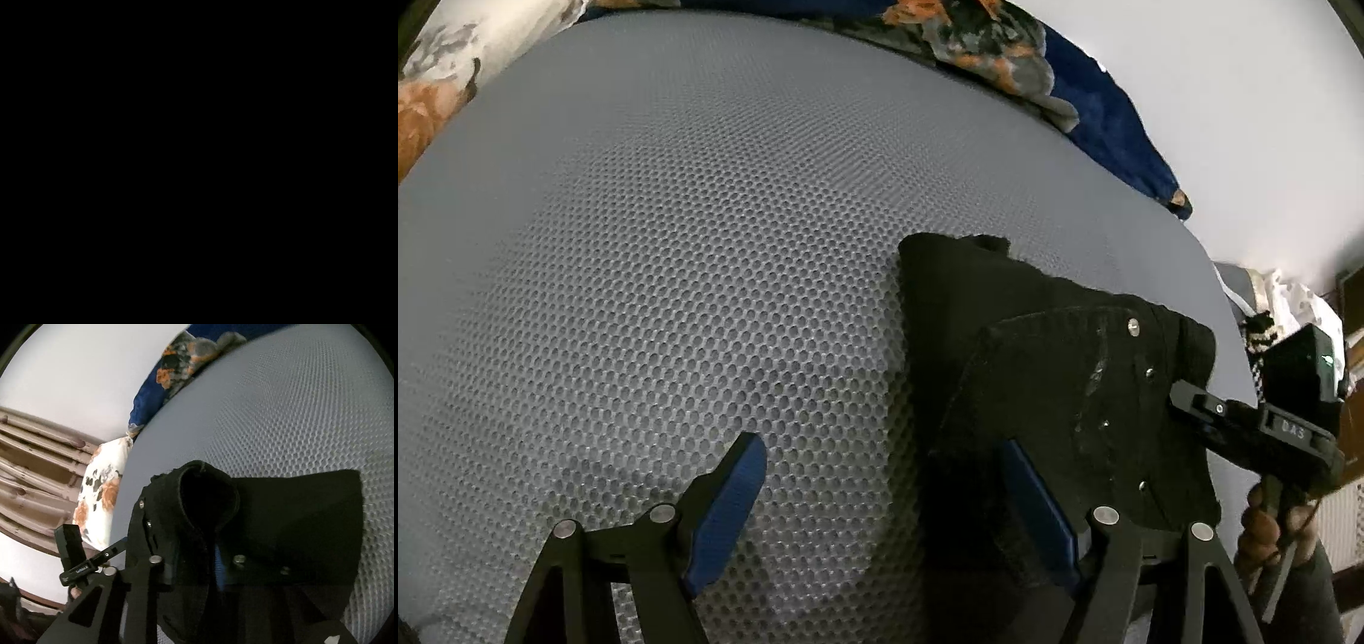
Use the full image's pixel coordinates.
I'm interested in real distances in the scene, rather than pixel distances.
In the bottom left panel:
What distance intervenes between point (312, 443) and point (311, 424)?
0.063ft

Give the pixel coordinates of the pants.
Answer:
(283,516)

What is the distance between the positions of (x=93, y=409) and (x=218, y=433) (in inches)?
33.60

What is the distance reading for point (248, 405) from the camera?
15.6 cm

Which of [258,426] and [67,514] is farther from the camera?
[67,514]

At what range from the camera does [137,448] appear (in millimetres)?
572

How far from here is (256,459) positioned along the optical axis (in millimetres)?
131

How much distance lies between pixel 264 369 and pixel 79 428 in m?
1.205

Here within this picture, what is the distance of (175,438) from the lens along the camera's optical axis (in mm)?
295

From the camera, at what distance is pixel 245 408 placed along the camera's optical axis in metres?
0.159

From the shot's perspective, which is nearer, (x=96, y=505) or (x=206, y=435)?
(x=206, y=435)

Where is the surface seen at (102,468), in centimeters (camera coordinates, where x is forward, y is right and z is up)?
(70.1, -50.8, 12.3)

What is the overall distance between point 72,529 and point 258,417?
377 millimetres

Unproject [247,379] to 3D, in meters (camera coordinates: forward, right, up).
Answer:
(0.170, 0.075, 0.166)

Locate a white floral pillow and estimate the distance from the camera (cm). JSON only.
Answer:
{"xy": [101, 496], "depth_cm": 64.9}

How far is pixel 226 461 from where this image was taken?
160 millimetres

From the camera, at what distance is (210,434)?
0.200 meters

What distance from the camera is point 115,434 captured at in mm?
886

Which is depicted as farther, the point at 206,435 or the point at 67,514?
the point at 67,514
